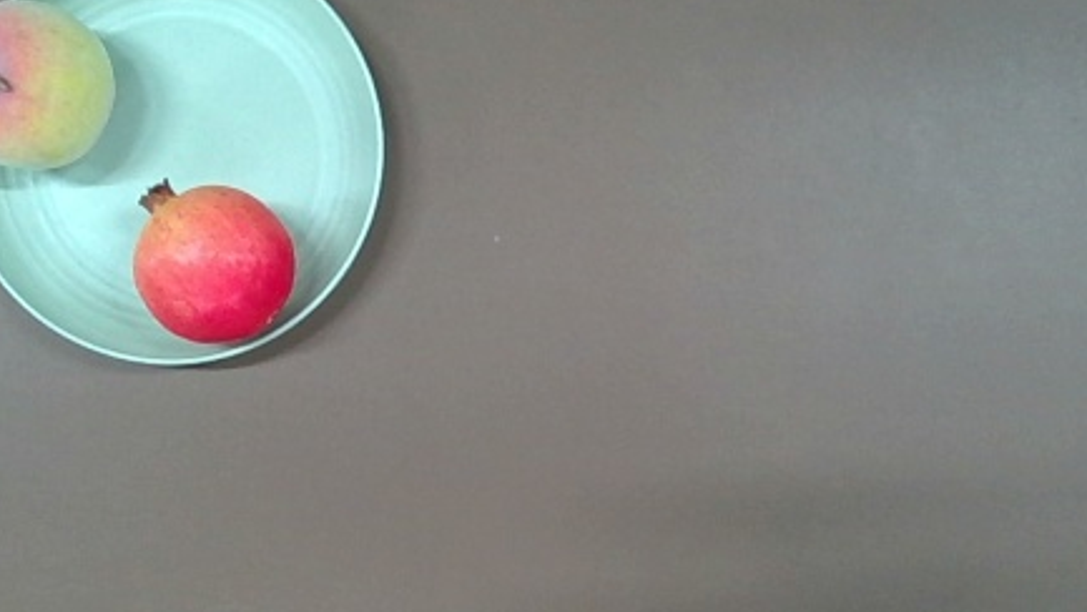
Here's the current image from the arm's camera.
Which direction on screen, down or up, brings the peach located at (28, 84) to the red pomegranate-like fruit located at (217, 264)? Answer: Down
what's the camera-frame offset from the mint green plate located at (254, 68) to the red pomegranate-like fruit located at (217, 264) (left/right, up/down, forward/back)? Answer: 0.6 centimetres to the left, 11.3 centimetres down and 6.1 centimetres back
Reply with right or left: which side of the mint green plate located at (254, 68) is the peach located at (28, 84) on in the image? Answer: Left
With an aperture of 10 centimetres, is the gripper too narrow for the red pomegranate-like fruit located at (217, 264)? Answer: No
